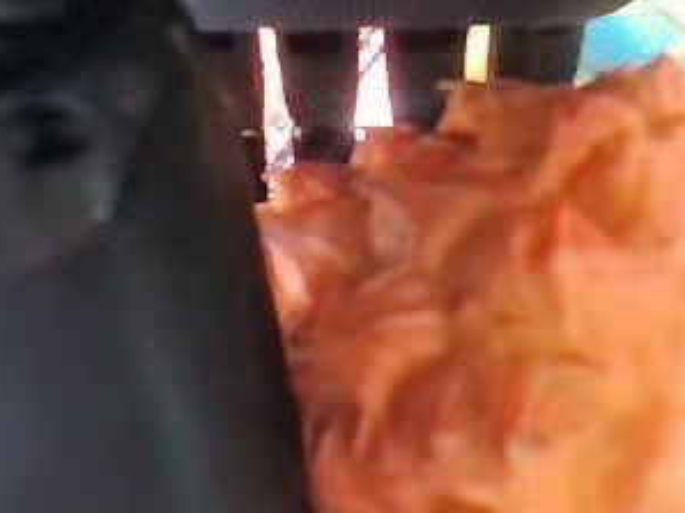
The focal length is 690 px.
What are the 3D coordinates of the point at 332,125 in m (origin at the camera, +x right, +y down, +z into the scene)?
(-0.002, -0.023, 0.122)

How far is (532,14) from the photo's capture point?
2.76 inches

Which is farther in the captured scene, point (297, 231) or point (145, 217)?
point (297, 231)

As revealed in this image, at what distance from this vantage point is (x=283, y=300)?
0.080m

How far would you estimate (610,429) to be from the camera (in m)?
0.065

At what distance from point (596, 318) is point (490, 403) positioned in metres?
0.013

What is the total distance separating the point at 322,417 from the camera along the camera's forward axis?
74mm

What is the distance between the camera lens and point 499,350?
2.67 inches

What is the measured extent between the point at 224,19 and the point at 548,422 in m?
0.049

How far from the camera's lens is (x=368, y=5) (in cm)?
6.6

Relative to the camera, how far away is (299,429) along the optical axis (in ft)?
0.245

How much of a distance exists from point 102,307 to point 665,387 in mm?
50

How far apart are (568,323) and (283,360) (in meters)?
0.029

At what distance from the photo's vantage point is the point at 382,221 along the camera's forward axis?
8.0 cm

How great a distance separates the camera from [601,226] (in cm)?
6.8

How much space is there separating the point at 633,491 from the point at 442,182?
0.119 feet

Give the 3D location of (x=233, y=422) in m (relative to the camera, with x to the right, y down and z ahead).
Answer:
(-0.010, 0.015, 0.063)

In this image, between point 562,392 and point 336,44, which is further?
point 336,44

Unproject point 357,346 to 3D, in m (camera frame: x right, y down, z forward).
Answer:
(0.001, 0.009, 0.073)

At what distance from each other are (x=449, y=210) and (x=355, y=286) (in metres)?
0.013

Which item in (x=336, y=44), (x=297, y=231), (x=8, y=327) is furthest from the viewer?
(x=336, y=44)

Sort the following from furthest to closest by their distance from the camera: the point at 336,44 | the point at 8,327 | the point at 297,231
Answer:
the point at 336,44
the point at 297,231
the point at 8,327

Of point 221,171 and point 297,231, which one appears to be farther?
point 297,231
